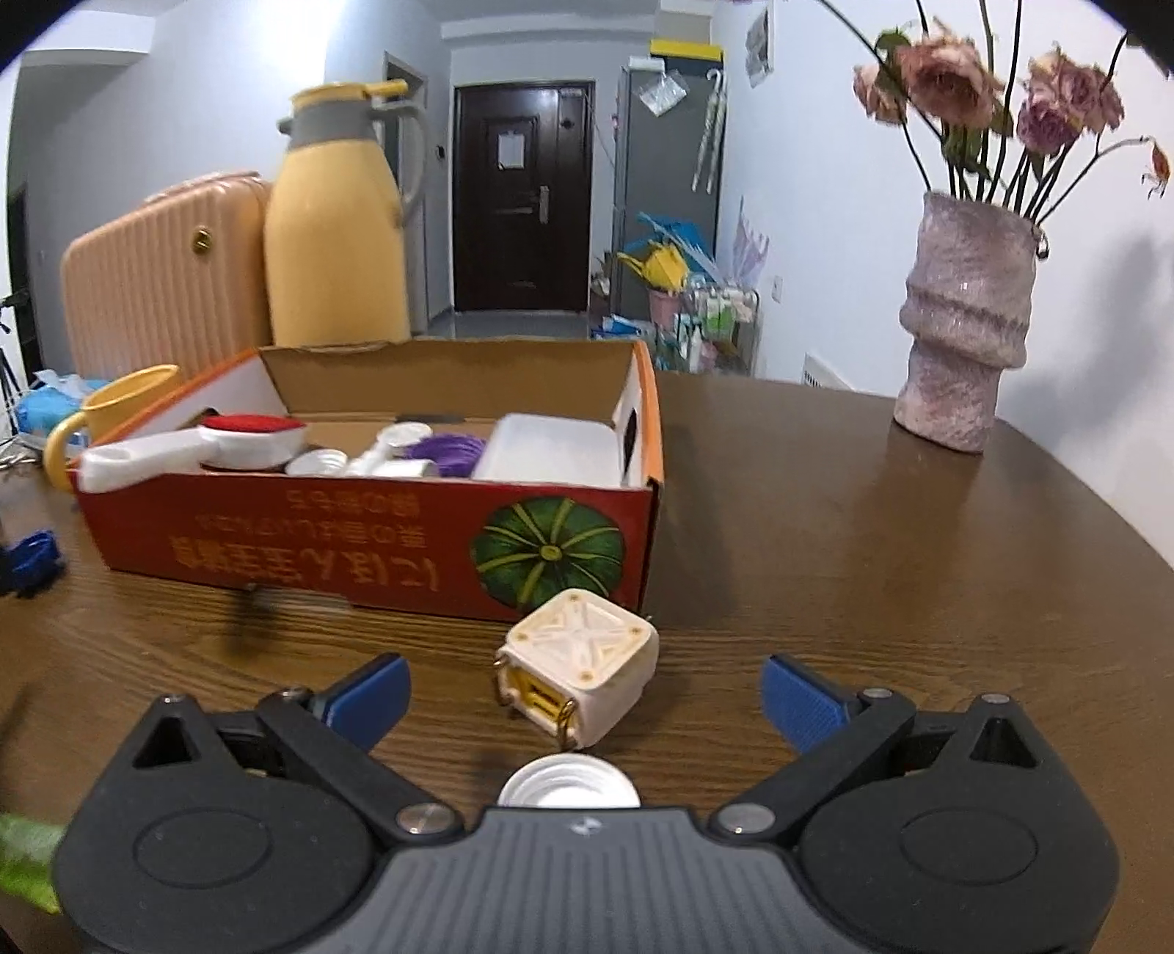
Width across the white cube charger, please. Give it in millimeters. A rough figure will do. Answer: 48 millimetres
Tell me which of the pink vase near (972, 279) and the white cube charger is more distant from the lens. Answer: The pink vase
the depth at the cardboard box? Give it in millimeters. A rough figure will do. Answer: 209 millimetres
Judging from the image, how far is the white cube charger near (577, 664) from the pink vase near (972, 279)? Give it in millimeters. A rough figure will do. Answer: 459 millimetres
